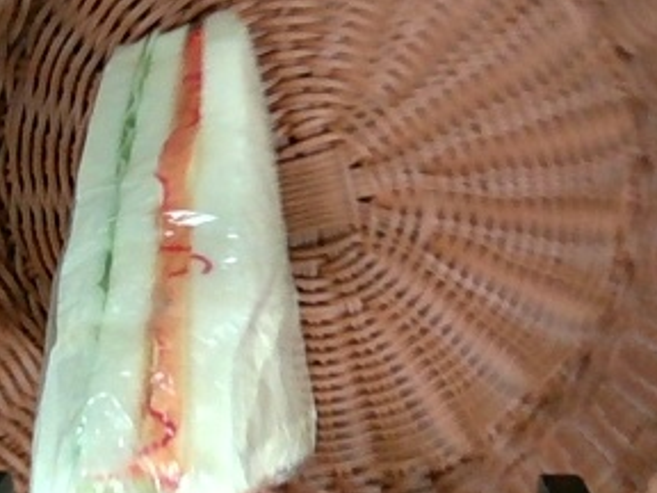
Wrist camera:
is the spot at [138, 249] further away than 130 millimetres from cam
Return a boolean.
true
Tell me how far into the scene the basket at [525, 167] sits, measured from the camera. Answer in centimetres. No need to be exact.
29 centimetres from the camera.
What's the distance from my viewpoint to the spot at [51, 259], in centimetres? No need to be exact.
I'd estimate 31 centimetres.
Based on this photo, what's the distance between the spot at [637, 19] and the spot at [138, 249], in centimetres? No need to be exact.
16 centimetres or so.
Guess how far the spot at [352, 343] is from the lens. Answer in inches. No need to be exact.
12 inches.
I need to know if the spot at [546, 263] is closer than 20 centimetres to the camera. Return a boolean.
false
